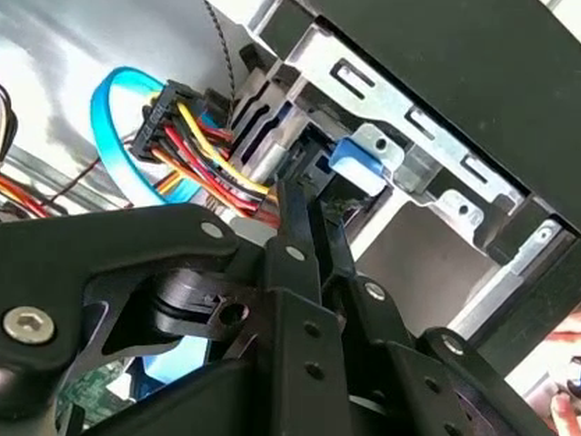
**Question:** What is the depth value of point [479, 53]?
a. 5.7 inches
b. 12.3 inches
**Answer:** a

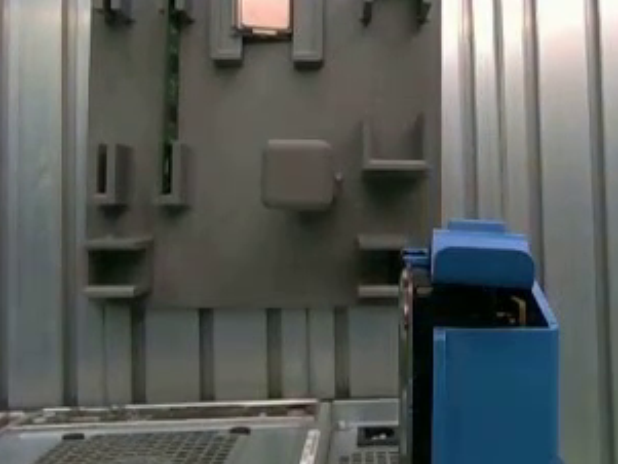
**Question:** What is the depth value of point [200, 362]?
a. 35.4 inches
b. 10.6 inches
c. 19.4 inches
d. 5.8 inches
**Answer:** c

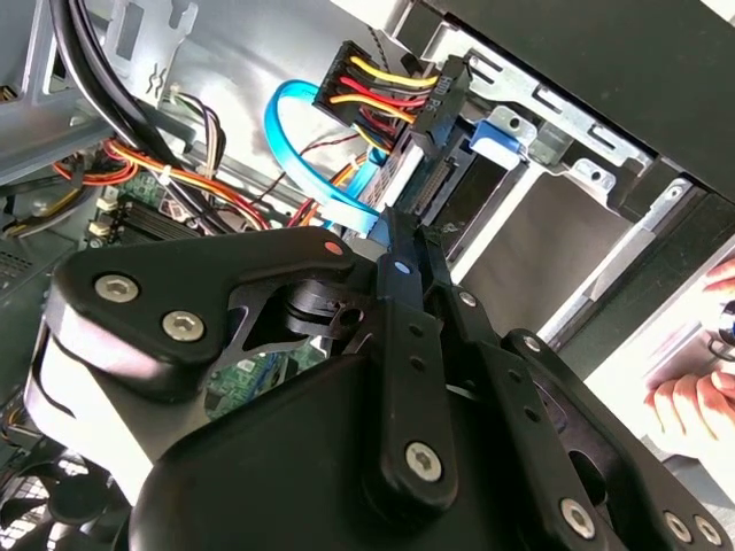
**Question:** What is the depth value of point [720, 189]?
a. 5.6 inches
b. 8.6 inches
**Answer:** a

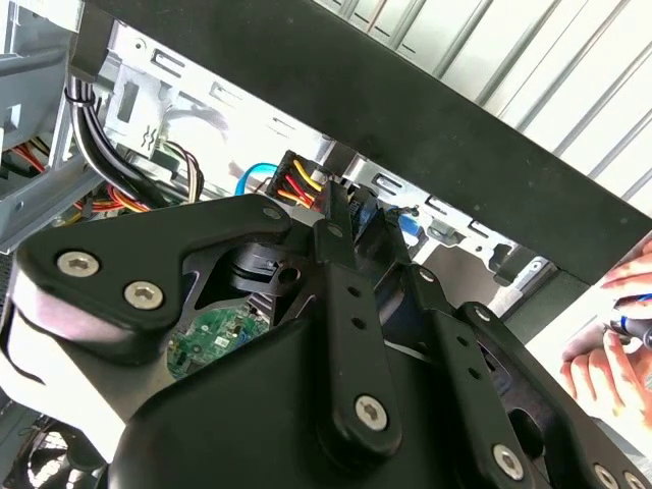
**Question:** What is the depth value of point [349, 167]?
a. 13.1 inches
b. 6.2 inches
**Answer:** b

